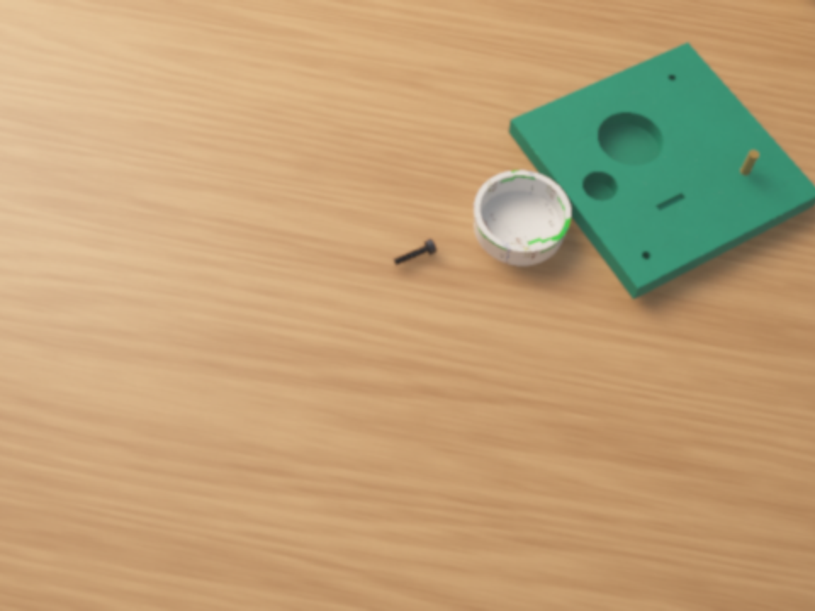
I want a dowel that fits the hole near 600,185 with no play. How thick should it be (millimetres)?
28 millimeters
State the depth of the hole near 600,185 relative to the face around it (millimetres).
14 millimeters
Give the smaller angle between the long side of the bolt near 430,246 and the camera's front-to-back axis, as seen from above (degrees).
60°
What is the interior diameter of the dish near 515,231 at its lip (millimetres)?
65 millimeters
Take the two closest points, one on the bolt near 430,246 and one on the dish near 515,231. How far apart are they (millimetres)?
34 millimeters
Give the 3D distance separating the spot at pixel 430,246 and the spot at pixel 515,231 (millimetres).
68 millimeters
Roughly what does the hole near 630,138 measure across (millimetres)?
53 millimeters
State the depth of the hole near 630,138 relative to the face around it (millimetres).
14 millimeters
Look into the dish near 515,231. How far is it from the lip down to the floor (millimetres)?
19 millimeters
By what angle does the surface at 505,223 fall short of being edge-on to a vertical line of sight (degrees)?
90°
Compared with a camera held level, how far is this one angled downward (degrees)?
61°
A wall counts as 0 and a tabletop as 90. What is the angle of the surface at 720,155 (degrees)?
90°
